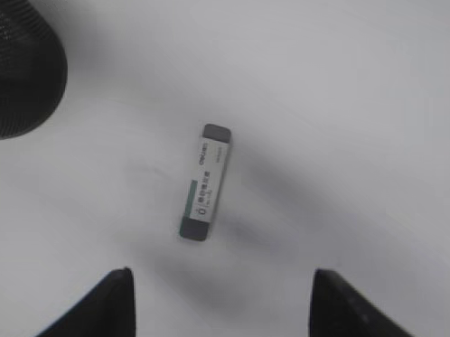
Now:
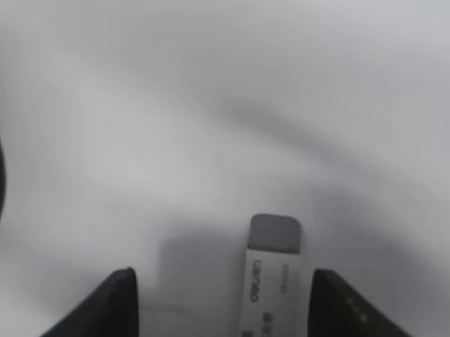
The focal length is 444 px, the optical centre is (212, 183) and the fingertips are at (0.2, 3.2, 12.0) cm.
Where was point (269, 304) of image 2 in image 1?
[208, 167]
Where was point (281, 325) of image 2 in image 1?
[213, 179]
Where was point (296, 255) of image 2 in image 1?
[226, 143]
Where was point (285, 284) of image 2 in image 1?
[218, 157]
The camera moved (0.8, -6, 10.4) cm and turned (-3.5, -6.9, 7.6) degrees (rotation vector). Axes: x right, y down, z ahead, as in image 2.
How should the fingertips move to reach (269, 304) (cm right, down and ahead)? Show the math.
Match in image 1: (208, 167)
Lens distortion: small
Without the rotation = (208, 167) rotated by (3.5, 6.9, -7.6) degrees = (258, 137)
Shift in y = 137 - 304 = -167 px
Pixels from centre = 137 - 183 = -46 px
Depth = (focal length * move down - pixels from centre * move ahead) / shift = (444 * (-6) - (-46) * 10.4) / (-167) = (-2664 - (-478.4)) / (-167) = -2185.6 / (-167) = 13.1 cm
Right of the camera = (x - centre x) * depth / focal length = (269 - 212) * 13.1 / 444 = 1.7 cm
Down from the camera = (y - centre y) * depth / focal length = (304 - 183) * 13.1 / 444 = 3.6 cm
From the fingertips = (right, down, depth) - fingertips = (1.7, 3.6, 13.1) - (0.2, 3.2, 12.0) = (1.5, 0.4, 1.1) cm
Between the fingers? maybe
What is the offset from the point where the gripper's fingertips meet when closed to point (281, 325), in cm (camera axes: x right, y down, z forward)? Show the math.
Match in image 1: (213, 179)
Lens distortion: small
Without the rotation = (213, 179) rotated by (3.5, 6.9, -7.6) degrees = (264, 148)
Shift in y = 148 - 325 = -177 px
Pixels from centre = 148 - 183 = -35 px
Depth = (focal length * move down - pixels from centre * move ahead) / shift = (444 * (-6) - (-35) * 10.4) / (-177) = (-2664 - (-364)) / (-177) = -2300 / (-177) = 13.0 cm
Right of the camera = (x - centre x) * depth / focal length = (281 - 212) * 13.0 / 444 = 2.0 cm
Down from the camera = (y - centre y) * depth / focal length = (325 - 183) * 13.0 / 444 = 4.2 cm
From the fingertips = (right, down, depth) - fingertips = (2.0, 4.2, 13.0) - (0.2, 3.2, 12.0) = (1.8, 1.0, 1.0) cm
Between the fingers? maybe
